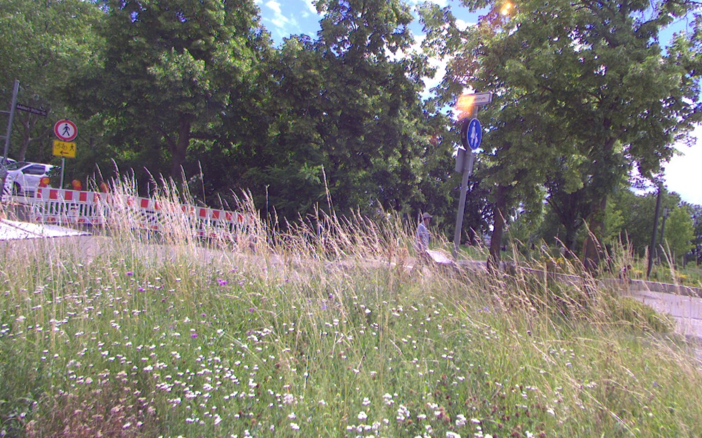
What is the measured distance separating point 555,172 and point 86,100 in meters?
14.6

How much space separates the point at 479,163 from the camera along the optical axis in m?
47.8

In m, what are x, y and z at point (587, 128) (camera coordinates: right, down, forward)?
(5.82, -2.16, 11.63)

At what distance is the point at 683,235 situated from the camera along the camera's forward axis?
3933 centimetres

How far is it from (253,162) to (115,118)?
6848 mm

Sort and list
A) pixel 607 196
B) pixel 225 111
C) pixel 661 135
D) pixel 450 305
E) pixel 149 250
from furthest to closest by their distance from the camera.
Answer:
pixel 225 111
pixel 661 135
pixel 607 196
pixel 450 305
pixel 149 250

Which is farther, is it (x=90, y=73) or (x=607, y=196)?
(x=90, y=73)

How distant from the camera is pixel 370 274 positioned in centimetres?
522

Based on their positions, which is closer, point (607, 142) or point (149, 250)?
point (149, 250)

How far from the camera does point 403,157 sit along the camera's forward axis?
18.6 m

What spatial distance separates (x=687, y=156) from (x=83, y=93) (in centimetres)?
1778

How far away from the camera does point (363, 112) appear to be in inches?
727

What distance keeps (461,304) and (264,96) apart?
14.7m

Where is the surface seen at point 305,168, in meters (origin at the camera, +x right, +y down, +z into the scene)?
(-1.53, -1.69, 17.24)

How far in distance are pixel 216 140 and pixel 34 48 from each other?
17.2m

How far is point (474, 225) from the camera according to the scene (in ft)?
154

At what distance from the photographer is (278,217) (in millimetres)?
17787

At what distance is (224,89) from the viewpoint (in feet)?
55.4

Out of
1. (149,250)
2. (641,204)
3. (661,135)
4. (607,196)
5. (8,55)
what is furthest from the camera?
(641,204)

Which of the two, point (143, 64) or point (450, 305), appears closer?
point (450, 305)

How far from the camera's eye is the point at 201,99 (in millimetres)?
15958

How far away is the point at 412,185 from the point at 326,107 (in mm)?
4547

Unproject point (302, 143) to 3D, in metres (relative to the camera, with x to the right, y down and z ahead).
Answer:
(-1.62, -2.49, 17.11)
